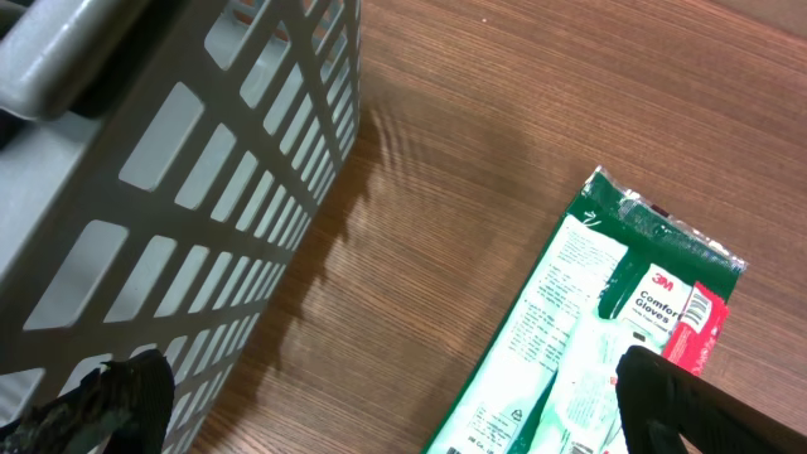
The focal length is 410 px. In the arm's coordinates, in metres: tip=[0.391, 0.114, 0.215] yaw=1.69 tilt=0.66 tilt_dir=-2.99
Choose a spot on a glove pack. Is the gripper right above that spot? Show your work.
Glove pack: pixel (593, 341)
Spot straight below the gripper: (409, 332)
Offset right in the picture ≈ 0.127 m
Offset up in the picture ≈ -0.003 m
Picture right, in the arm's axes = (cos(yaw), sin(yaw)) = (cos(1.69), sin(1.69)) = (-0.119, 0.993)
Picture up, in the arm's axes = (-sin(yaw), cos(yaw)) = (-0.993, -0.119)
Move = offset right × picture right + offset up × picture up = 0.127 × (-0.119, 0.993) + (-0.003) × (-0.993, -0.119) = (-0.012, 0.126) m
Target = tip + move = (0.391, 0.114) + (-0.012, 0.126) = (0.379, 0.240) m
Distance to move = √((-0.012)² + 0.126²) = 0.127 m
Lined up (within 0.02 m)? 0.127 ≥ 0.02, so no
